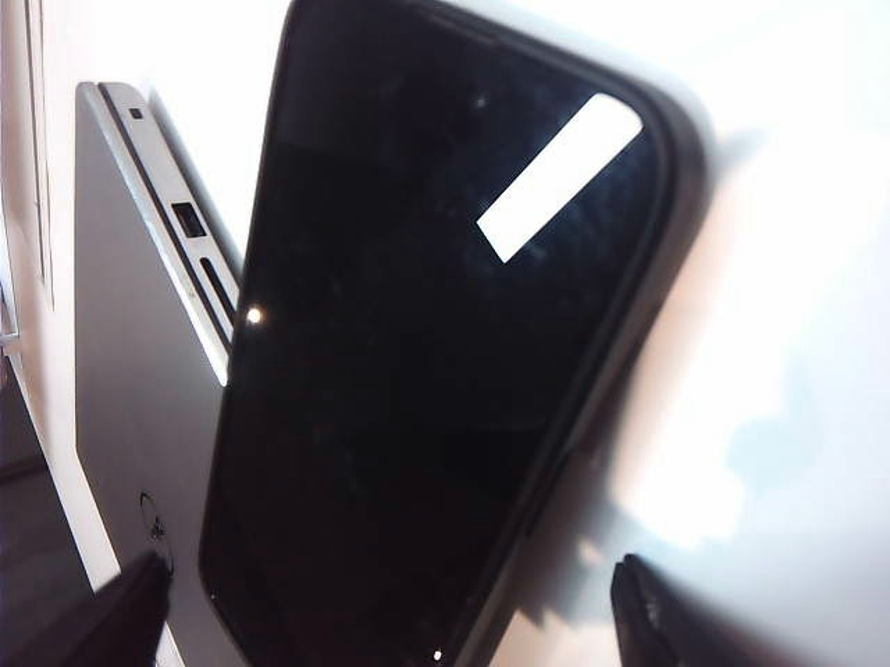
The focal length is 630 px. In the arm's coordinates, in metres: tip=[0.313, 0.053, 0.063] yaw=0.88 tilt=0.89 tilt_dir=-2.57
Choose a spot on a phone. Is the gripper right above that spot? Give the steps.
Phone: pixel (480, 202)
Going straight down, the gripper lands at: (455, 546)
Offset right in the picture ≈ 0.001 m
Offset up in the picture ≈ 0.055 m
Picture right, in the arm's axes = (cos(yaw), sin(yaw)) = (cos(0.88), sin(0.88)) = (0.637, 0.771)
Picture up, in the arm's axes = (-sin(yaw), cos(yaw)) = (-0.771, 0.637)
Move = offset right × picture right + offset up × picture up = 0.001 × (0.637, 0.771) + 0.055 × (-0.771, 0.637) = (-0.042, 0.036) m
Goal = tip + move = (0.313, 0.053) + (-0.042, 0.036) = (0.271, 0.089) m
Length of the move = √((-0.042)² + 0.036²) = 0.055 m
Lined up (within 0.02 m)? 0.055 ≥ 0.02, so no
